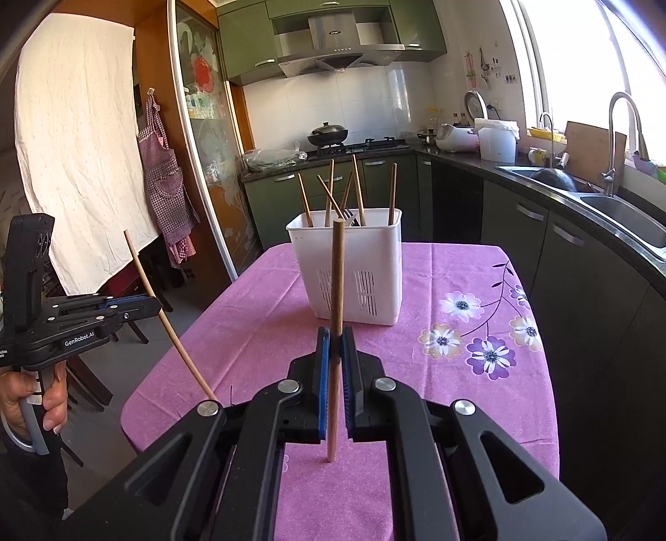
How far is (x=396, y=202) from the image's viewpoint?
71.88 inches

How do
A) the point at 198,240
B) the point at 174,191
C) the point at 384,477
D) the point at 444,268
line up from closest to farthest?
the point at 384,477 < the point at 444,268 < the point at 174,191 < the point at 198,240

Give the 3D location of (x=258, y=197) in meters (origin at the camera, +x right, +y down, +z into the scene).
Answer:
(-0.526, -0.568, 1.771)

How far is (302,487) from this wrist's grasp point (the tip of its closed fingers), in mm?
182

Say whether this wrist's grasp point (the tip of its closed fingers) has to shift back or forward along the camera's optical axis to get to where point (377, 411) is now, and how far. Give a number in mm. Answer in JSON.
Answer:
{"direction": "back", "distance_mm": 57}

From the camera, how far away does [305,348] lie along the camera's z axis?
352mm

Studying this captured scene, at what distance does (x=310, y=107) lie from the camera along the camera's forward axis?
6.195 ft

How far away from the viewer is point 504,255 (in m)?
0.452

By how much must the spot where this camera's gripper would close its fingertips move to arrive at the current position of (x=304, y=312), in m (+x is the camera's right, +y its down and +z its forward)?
(-0.044, 0.027, 0.292)

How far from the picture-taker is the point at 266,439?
56 mm

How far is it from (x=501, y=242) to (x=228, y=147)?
174.6cm

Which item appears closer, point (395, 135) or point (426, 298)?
point (426, 298)

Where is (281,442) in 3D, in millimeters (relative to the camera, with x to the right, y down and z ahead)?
(-14, 48, 61)

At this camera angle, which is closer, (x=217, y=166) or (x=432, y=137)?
(x=217, y=166)

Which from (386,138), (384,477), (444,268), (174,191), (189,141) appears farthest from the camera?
(386,138)

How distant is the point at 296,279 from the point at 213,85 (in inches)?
66.00

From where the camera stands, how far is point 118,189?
86.0cm

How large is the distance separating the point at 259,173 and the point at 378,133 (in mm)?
1123

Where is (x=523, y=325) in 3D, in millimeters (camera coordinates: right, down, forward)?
(281, 75, 292)

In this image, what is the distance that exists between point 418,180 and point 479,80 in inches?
37.57

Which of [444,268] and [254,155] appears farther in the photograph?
[254,155]

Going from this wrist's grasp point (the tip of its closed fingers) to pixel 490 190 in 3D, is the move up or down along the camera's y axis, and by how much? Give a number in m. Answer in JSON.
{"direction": "up", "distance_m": 0.367}

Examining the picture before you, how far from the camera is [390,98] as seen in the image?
1.852 m

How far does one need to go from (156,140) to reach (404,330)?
145.6 centimetres

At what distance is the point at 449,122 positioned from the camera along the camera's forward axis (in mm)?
1687

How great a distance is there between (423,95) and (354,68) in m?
0.669

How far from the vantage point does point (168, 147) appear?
1.065 meters
